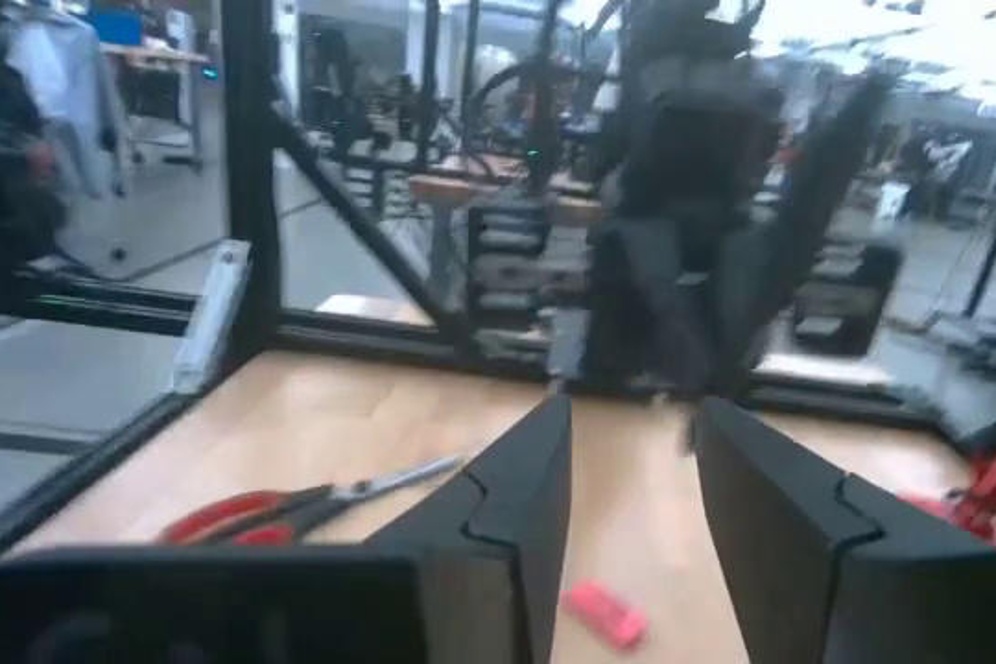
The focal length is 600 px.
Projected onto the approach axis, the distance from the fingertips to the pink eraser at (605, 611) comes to 16.9 cm.
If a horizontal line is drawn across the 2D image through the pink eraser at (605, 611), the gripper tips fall above it.
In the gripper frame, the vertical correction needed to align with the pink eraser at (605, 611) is 21.7 cm down.
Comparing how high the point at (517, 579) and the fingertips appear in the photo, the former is lower.
